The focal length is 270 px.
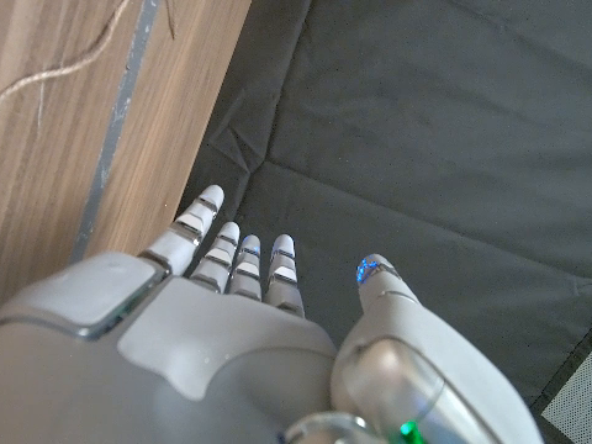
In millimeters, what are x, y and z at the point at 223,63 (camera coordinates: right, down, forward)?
(-106, -210, 391)

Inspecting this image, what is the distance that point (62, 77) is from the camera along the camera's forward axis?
4.91 inches

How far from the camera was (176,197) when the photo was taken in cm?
41.2

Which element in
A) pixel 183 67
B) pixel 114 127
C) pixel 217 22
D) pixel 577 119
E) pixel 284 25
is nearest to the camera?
pixel 114 127

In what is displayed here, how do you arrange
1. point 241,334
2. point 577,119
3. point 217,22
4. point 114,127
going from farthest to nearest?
1. point 577,119
2. point 217,22
3. point 114,127
4. point 241,334

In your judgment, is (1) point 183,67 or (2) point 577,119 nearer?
(1) point 183,67

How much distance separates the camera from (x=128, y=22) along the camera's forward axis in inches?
6.28

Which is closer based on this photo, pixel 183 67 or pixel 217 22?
pixel 183 67

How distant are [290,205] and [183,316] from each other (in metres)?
0.43

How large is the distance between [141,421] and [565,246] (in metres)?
0.74

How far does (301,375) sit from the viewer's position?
0.06 m

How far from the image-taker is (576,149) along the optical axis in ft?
1.73

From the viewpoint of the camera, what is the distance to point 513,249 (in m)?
0.56

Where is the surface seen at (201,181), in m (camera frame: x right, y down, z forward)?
(-0.164, -0.064, 0.457)

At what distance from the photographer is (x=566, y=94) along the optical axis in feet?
1.65

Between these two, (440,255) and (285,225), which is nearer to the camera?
(285,225)

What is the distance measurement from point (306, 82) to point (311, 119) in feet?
0.17

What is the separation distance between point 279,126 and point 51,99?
35.7 centimetres

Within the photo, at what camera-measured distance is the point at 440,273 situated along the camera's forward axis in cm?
55.5

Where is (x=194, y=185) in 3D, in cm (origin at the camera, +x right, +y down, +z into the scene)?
(-17.7, -5.8, 45.7)

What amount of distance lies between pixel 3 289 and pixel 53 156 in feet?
0.24

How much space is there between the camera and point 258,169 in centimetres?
46.8
